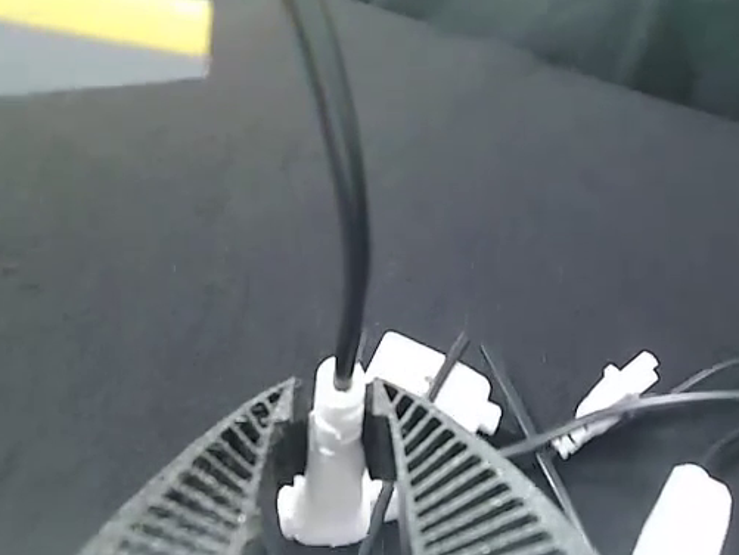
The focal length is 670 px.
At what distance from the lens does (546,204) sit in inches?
14.62

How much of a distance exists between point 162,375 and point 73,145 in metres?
0.207

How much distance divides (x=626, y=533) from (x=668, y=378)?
3.02 inches

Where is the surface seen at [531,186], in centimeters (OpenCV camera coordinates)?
(9.3, -5.2, 38.3)

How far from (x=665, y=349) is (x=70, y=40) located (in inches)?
10.80

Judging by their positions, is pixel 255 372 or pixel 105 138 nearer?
pixel 255 372

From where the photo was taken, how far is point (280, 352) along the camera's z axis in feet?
0.998

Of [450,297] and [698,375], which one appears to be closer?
[698,375]

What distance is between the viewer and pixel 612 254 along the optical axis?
13.46 inches

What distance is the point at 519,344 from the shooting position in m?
0.302

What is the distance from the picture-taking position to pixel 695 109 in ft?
1.427

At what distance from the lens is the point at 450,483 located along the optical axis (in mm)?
96

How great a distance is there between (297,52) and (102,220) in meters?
0.211

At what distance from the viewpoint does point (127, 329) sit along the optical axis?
31.7 cm

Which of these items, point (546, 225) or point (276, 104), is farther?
point (276, 104)

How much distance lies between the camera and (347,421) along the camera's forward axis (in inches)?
4.87

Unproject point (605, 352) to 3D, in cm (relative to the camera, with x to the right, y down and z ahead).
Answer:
(10.5, 3.3, 29.8)

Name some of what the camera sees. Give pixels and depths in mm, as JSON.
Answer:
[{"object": "plug", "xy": [326, 473], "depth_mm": 132}]
